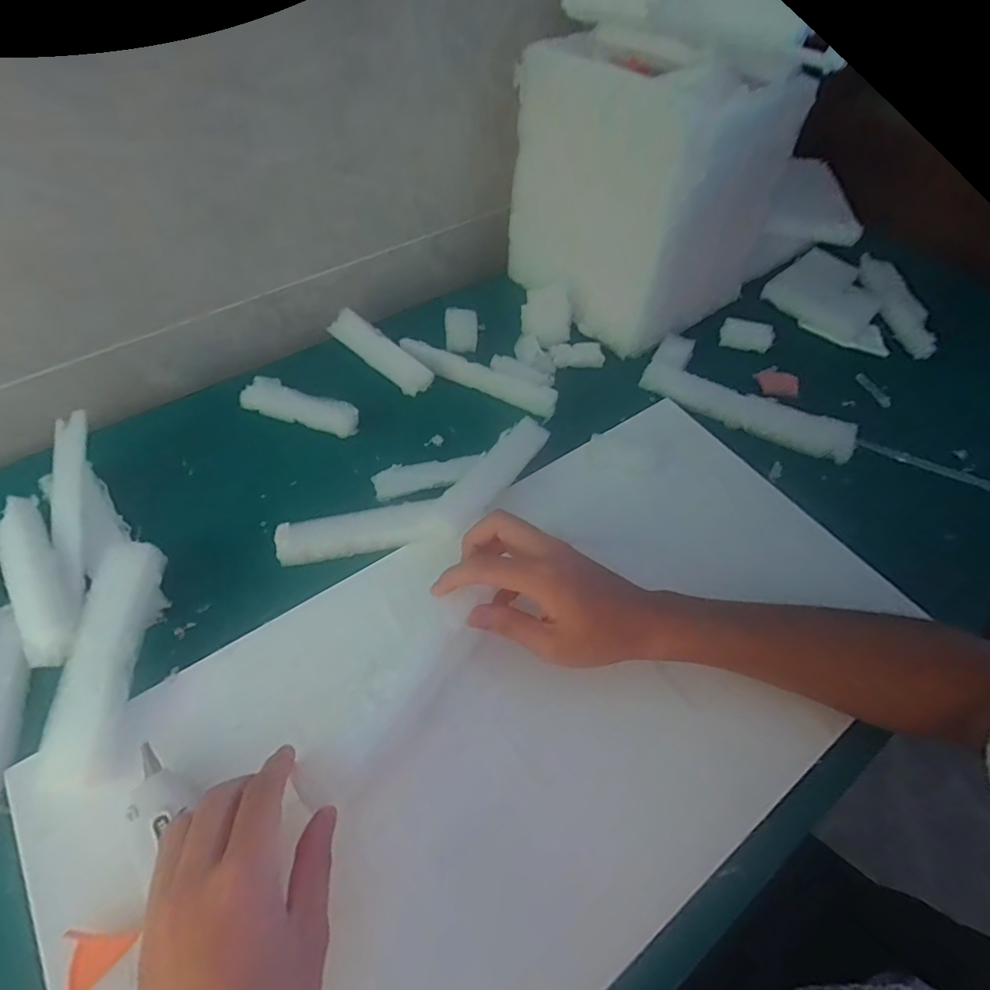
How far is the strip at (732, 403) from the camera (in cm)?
54.9
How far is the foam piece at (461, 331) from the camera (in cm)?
59.1
